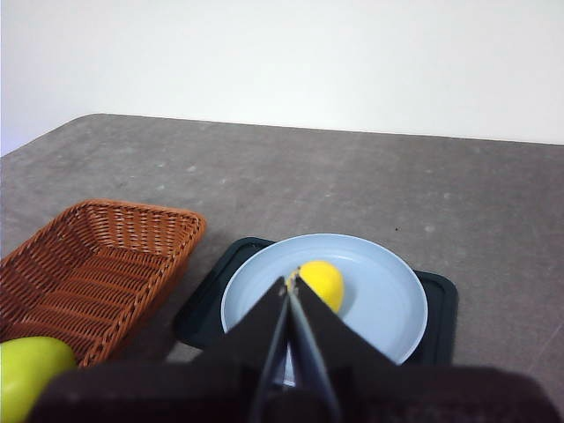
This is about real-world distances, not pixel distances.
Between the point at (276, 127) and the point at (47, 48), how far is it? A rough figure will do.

58 centimeters

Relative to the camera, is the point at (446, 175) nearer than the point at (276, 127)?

Yes.

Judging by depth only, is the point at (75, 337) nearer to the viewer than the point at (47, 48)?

Yes.

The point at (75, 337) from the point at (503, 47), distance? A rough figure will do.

Straight line: 69 centimeters.

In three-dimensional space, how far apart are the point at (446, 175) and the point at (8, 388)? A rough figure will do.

It comes to 57 centimeters.

